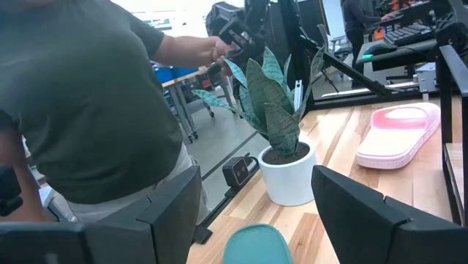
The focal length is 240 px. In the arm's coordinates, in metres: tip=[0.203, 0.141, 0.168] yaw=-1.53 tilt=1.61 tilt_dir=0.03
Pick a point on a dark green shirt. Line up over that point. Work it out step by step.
Dark green shirt: pixel (83, 103)
Spot straight below the gripper: below the image
Error right in the image ≈ -0.275 m
Error up in the image ≈ 0.310 m
Image right, in the arm's axes = (cos(yaw), sin(yaw)) = (cos(-1.53), sin(-1.53)) = (0.041, -0.999)
Image up, in the arm's axes = (-sin(yaw), cos(yaw)) = (0.999, 0.041)
Move = error right × image right + error up × image up = -0.275 × (0.041, -0.999) + 0.310 × (0.999, 0.041) = (0.298, 0.287) m
Goal = tip + move = (0.203, 0.141) + (0.298, 0.287) = (0.501, 0.428) m
Length of the move = √(0.298² + 0.287²) = 0.414 m
Lined up to begin with (within 0.02 m)? 0.414 ≥ 0.02, so no
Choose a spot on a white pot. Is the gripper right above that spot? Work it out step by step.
White pot: pixel (288, 177)
Spot straight below the gripper: below the image
Error right in the image ≈ 0.036 m
Error up in the image ≈ 0.223 m
Image right, in the arm's axes = (cos(yaw), sin(yaw)) = (cos(-1.53), sin(-1.53)) = (0.041, -0.999)
Image up, in the arm's axes = (-sin(yaw), cos(yaw)) = (0.999, 0.041)
Move = error right × image right + error up × image up = 0.036 × (0.041, -0.999) + 0.223 × (0.999, 0.041) = (0.224, -0.027) m
Goal = tip + move = (0.203, 0.141) + (0.224, -0.027) = (0.427, 0.114) m
Length of the move = √(0.224² + (-0.027)²) = 0.226 m
Lined up (within 0.02 m)? 0.226 ≥ 0.02, so no
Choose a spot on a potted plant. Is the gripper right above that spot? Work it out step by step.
Potted plant: pixel (273, 112)
Spot straight below the gripper: below the image
Error right in the image ≈ 0.035 m
Error up in the image ≈ 0.216 m
Image right, in the arm's axes = (cos(yaw), sin(yaw)) = (cos(-1.53), sin(-1.53)) = (0.041, -0.999)
Image up, in the arm's axes = (-sin(yaw), cos(yaw)) = (0.999, 0.041)
Move = error right × image right + error up × image up = 0.035 × (0.041, -0.999) + 0.216 × (0.999, 0.041) = (0.217, -0.026) m
Goal = tip + move = (0.203, 0.141) + (0.217, -0.026) = (0.420, 0.115) m
Length of the move = √(0.217² + (-0.026)²) = 0.219 m
Lined up (within 0.02 m)? 0.219 ≥ 0.02, so no
